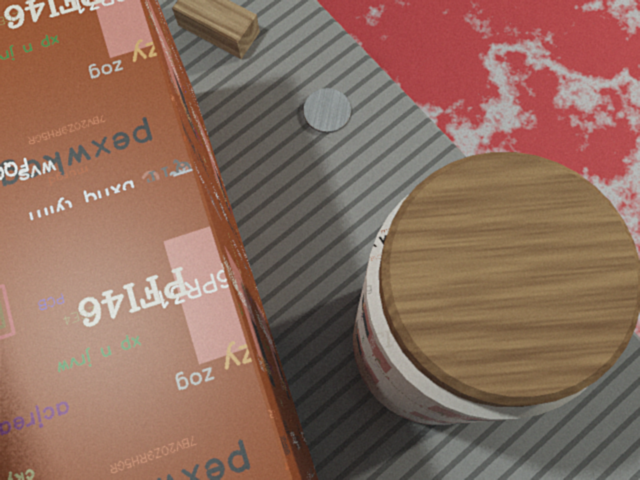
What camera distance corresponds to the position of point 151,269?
0.549 feet

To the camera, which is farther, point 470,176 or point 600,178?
point 600,178

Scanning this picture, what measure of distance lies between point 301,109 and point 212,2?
6.7cm

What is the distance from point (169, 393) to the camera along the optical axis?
0.525ft

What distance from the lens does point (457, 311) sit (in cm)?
17.7

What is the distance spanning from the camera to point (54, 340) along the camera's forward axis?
163 millimetres

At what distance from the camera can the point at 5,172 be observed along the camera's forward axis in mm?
174

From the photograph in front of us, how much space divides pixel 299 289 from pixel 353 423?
0.209 ft

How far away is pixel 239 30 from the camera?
34.3cm

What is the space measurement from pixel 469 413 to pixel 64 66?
13.7cm

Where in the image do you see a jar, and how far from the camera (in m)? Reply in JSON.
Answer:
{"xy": [495, 292], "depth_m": 0.178}

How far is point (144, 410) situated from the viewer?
15.9 centimetres

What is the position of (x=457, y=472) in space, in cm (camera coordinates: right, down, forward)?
(5.8, 9.9, 30.7)

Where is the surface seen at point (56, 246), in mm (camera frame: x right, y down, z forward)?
(-62, 2, 169)

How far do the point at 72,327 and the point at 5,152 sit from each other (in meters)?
0.047

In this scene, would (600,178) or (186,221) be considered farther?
(600,178)

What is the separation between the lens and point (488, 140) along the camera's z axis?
39.51 inches

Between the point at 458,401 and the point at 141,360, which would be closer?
the point at 141,360
